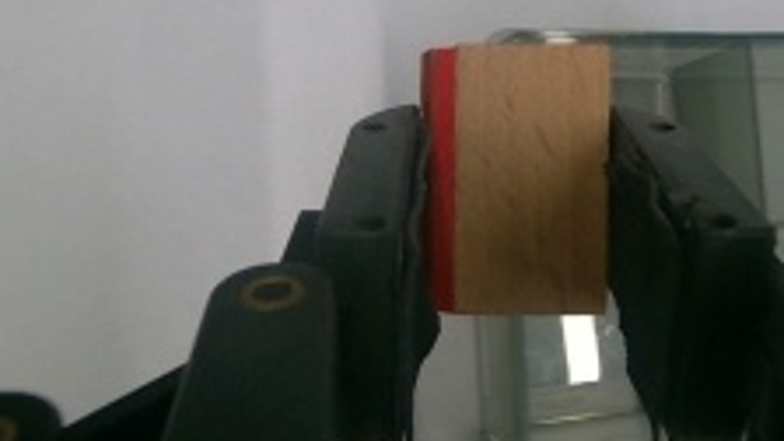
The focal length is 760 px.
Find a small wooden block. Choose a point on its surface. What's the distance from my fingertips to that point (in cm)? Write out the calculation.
Where the fingertips would meet: pixel (506, 163), depth ≈ 11.2 cm
Small wooden block: pixel (516, 99), depth ≈ 8.5 cm
Forward = object depth - fingertip depth = 8.5 - 11.2 = -2.7 cm
Right of the fingertips ≈ -0.1 cm
Down from the fingertips ≈ -0.9 cm
Distance = √(forward² + right² + down²) = √((-2.7)² + (-0.1)² + (-0.9)²) = 2.8 cm
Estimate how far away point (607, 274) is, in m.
0.087
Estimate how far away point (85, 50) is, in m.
0.186
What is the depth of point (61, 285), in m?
0.178
